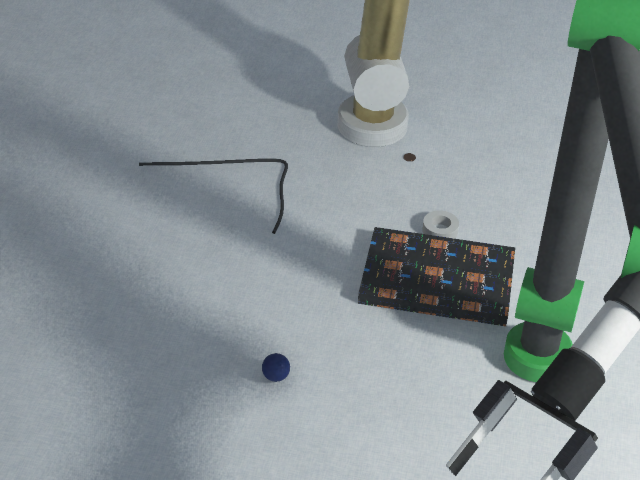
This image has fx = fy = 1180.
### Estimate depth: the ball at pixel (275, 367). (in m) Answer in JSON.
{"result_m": 1.63}

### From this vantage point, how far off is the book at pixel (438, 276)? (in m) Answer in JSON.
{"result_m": 1.79}

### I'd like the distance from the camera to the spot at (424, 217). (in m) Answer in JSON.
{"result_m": 1.90}

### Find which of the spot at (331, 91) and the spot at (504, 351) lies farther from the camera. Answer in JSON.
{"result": "spot at (331, 91)"}

